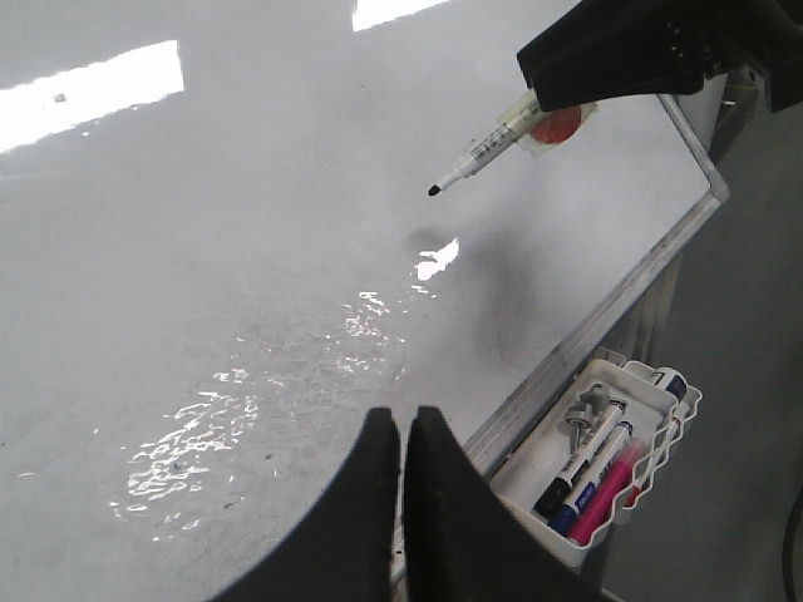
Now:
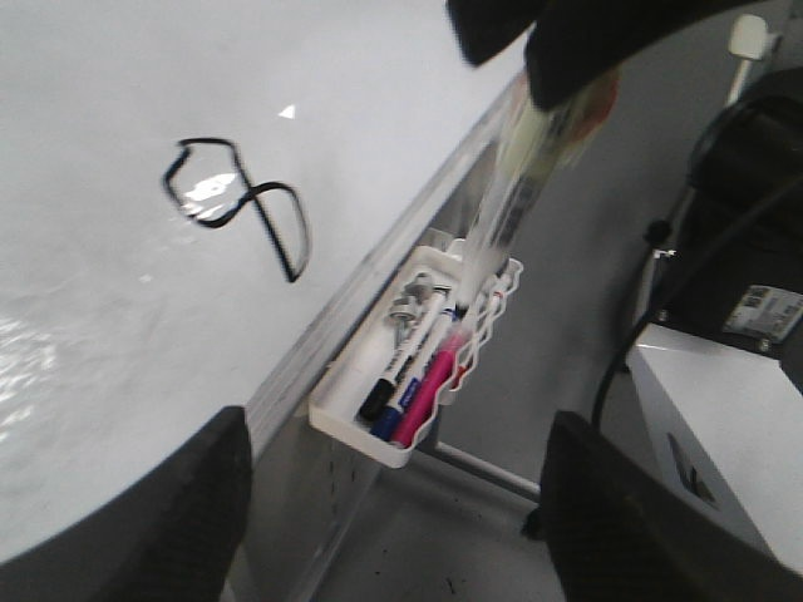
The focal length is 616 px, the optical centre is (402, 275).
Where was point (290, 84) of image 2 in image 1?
[501, 205]
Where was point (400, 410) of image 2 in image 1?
[577, 510]
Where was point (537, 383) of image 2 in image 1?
[717, 542]
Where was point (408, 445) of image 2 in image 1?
[585, 544]
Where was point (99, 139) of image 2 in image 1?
[372, 237]
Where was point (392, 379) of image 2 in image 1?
[568, 479]
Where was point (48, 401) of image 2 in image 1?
[327, 418]
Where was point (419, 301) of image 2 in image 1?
[595, 411]
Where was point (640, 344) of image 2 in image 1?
out of view
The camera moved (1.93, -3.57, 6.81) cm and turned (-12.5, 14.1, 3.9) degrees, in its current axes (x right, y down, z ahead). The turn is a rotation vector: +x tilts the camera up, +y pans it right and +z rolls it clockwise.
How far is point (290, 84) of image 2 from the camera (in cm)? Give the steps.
Match in image 1: (501, 205)
Lens distortion: small
Without the rotation = (501, 205) rotated by (12.5, -14.1, -3.9) degrees = (339, 62)
Shift in x = 339 - 290 = 49 px
Pixels from centre = 339 - 402 = -63 px
Depth = (focal length · move right - pixels from centre · move ahead) / shift = (616 · 1.93 - (-63) · 6.81) / 49 = (1188.88 - (-429.03)) / 49 = 1617.91 / 49 = 33.0 cm
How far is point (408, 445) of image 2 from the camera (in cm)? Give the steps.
Match in image 1: (585, 544)
Lens distortion: small
Without the rotation = (585, 544) rotated by (12.5, -14.1, -3.9) degrees = (433, 381)
Shift in y = 381 - 445 = -64 px
Pixels from centre = 381 - 275 = 106 px
Depth = (focal length · move down - pixels from centre · move ahead) / shift = (616 · (-3.57) - 106 · 6.81) / (-64) = (-2199.12 - 721.86) / (-64) = -2920.98 / (-64) = 45.6 cm
